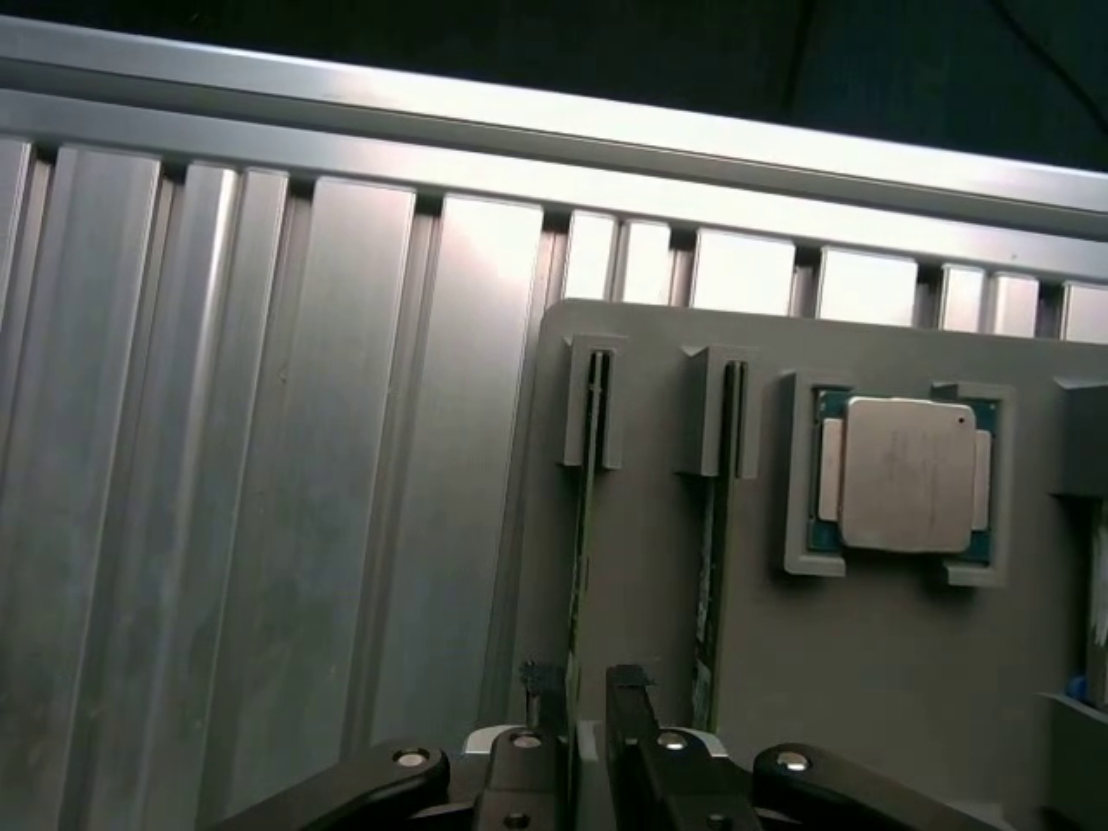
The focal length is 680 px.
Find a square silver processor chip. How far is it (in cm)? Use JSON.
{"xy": [909, 450], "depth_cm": 19.0}
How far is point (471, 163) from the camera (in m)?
0.212
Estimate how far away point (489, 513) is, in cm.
20.7
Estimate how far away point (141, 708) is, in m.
0.202
